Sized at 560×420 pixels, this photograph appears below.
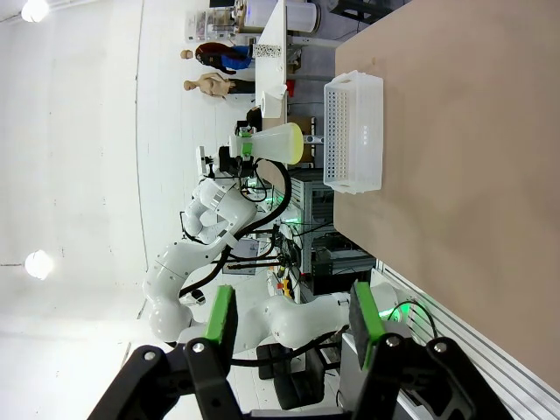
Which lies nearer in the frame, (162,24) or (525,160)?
(525,160)

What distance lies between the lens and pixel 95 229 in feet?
13.224

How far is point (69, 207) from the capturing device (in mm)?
3867

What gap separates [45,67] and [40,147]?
118.9cm

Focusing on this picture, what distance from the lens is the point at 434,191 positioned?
21.29 inches

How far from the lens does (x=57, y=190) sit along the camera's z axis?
12.354 feet

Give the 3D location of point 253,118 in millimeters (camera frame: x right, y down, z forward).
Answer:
(-214, -729, 2312)

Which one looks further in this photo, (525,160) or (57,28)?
(57,28)

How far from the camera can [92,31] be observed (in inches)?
133.73

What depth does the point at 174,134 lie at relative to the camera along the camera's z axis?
4.062 meters

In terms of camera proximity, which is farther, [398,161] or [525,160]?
[398,161]

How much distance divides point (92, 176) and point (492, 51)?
460.4 centimetres

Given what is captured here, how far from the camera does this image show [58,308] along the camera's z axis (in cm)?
353.9

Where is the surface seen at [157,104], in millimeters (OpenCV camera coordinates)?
(-1677, -1503, 3910)

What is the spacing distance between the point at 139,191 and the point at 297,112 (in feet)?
7.777

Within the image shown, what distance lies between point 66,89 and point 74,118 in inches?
18.18

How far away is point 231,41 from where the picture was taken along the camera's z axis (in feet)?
12.498
